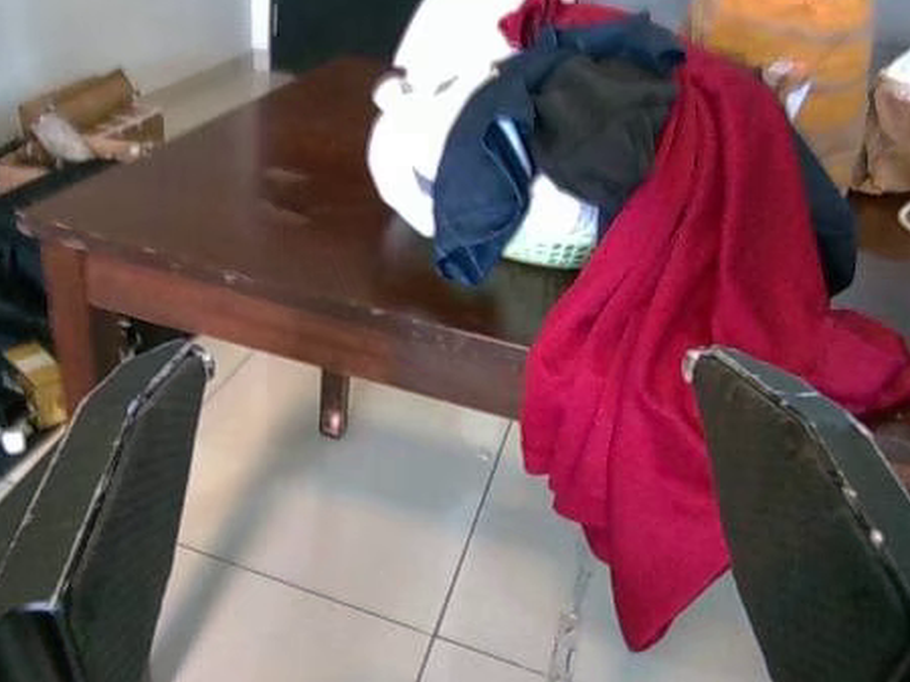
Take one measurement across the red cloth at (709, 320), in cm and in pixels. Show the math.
Actual size: about 21.2 cm
Edge pixels: (522, 435), (815, 256)
Size in the image = sqrt((815 - 522)^2 + (435 - 256)^2) = 343 px
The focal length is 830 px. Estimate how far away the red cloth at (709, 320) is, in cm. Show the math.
Distance from the camera = focal length * actual size / size in the image = 830 * 21.2 / 343 = 51.3 cm
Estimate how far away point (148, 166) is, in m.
0.778
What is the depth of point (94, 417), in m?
0.086
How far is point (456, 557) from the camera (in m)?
1.271
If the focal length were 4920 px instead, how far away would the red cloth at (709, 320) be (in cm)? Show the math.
Distance from the camera = focal length * actual size / size in the image = 4920 * 21.2 / 343 = 304.1 cm
